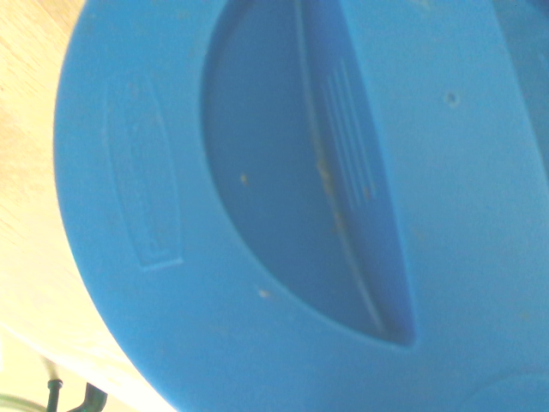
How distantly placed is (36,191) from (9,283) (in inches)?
3.41

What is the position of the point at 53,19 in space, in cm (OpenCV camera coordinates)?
(-12.2, -10.0, 28.9)

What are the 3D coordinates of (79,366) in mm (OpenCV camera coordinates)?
(-173, 146, 464)

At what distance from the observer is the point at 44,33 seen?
0.292 metres

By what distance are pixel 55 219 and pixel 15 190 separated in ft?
0.110

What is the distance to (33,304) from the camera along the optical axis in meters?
0.406

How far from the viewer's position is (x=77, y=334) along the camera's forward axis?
17.24 inches

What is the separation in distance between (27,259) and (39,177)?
72 millimetres

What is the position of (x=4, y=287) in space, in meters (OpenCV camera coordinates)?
(-0.200, 0.063, 0.388)

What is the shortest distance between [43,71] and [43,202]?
9.2 centimetres

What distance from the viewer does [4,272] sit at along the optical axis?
1.245ft

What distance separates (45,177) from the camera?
34.3cm

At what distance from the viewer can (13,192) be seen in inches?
13.52

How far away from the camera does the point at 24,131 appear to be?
0.322m

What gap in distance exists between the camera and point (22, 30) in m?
0.289

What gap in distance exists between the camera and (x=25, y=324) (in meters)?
0.417
